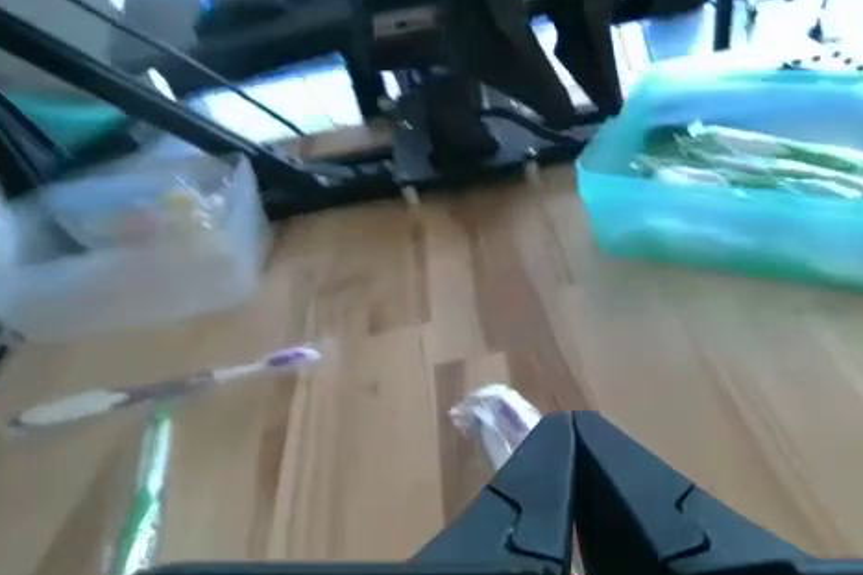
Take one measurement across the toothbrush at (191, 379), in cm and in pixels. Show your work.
Physical size ≈ 20.1 cm
Opposite edges: (7, 423), (317, 350)
Size in pixels = √((317 − 7)² + (423 − 350)²) = 318 px
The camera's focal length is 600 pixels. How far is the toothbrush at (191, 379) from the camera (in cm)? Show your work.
Depth = focal length × physical size / size in pixels = 600 × 20.1 / 318 = 37.9 cm
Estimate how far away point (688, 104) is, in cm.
51.2
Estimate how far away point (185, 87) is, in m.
0.736
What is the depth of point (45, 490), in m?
0.335
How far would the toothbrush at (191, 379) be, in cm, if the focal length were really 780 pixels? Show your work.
Depth = focal length × physical size / size in pixels = 780 × 20.1 / 318 = 49.3 cm
